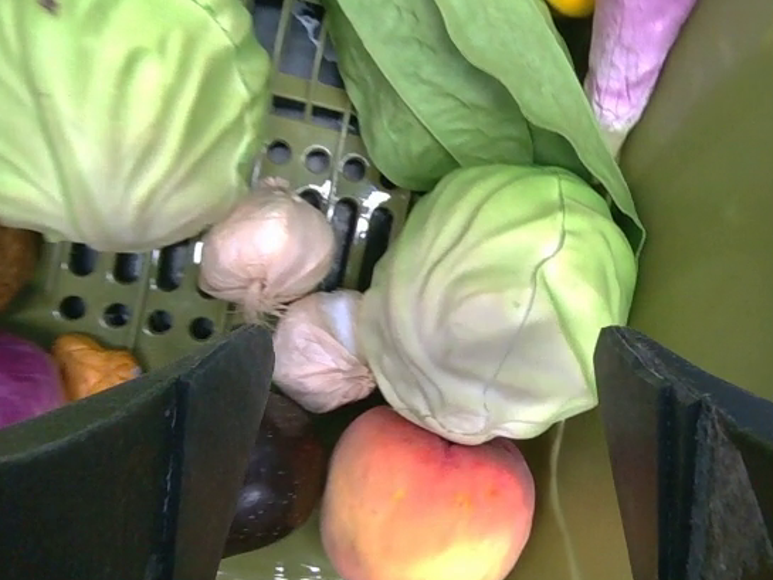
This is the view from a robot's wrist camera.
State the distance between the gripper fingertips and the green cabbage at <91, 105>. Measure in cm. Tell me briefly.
Around 10.6 cm, I'd say.
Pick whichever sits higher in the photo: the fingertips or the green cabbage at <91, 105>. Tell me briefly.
The green cabbage at <91, 105> is higher in the photo.
